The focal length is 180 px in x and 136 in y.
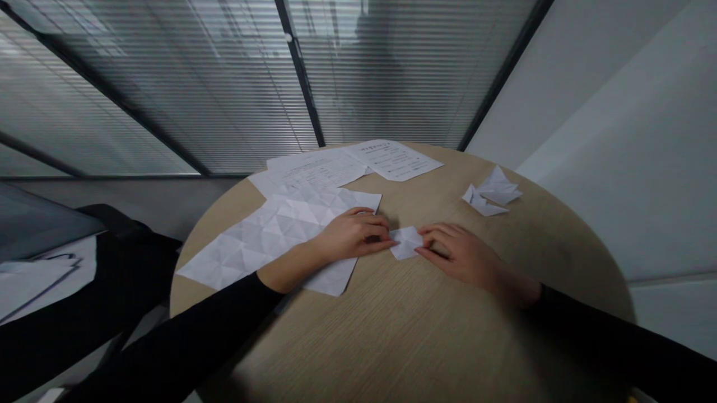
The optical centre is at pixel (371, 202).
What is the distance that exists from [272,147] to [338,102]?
2.224ft

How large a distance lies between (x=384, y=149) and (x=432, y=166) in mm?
191

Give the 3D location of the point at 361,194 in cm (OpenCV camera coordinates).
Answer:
(-2.5, -2.7, 45.0)

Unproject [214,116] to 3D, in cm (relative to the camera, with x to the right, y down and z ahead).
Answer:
(-101.2, -74.0, 115.7)

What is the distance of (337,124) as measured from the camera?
1190mm

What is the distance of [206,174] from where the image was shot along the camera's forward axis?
1632 millimetres

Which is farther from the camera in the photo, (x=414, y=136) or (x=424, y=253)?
(x=414, y=136)

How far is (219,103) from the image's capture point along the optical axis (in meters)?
1.07

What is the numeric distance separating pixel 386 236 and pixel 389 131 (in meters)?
1.18

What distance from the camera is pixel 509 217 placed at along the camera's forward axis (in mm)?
401

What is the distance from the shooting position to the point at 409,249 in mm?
336

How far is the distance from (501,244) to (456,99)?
1.22 metres

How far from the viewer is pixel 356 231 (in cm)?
28.1

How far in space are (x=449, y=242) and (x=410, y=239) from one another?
0.08 metres

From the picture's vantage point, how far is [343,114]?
1135mm

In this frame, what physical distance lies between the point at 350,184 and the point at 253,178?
0.903ft

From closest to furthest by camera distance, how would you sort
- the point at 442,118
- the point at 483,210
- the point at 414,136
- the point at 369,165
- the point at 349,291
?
the point at 349,291
the point at 483,210
the point at 369,165
the point at 442,118
the point at 414,136

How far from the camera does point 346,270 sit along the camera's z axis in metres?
0.31

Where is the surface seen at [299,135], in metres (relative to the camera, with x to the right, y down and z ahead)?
(-0.510, -0.632, 1.273)

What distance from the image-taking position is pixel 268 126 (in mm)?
1215

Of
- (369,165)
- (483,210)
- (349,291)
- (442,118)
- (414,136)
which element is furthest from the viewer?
(414,136)

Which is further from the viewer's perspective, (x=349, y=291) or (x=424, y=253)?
(x=424, y=253)
